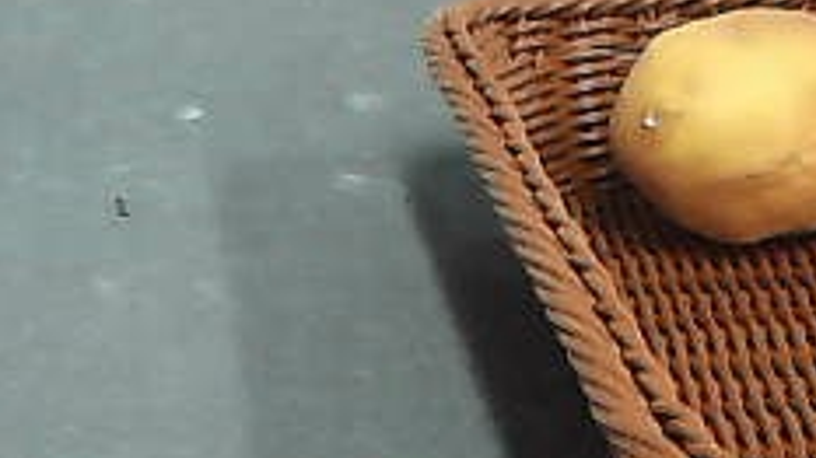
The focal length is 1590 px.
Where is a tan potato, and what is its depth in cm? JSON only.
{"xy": [761, 120], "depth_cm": 40.6}
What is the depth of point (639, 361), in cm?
29.7
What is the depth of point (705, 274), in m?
0.431
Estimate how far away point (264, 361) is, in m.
0.420
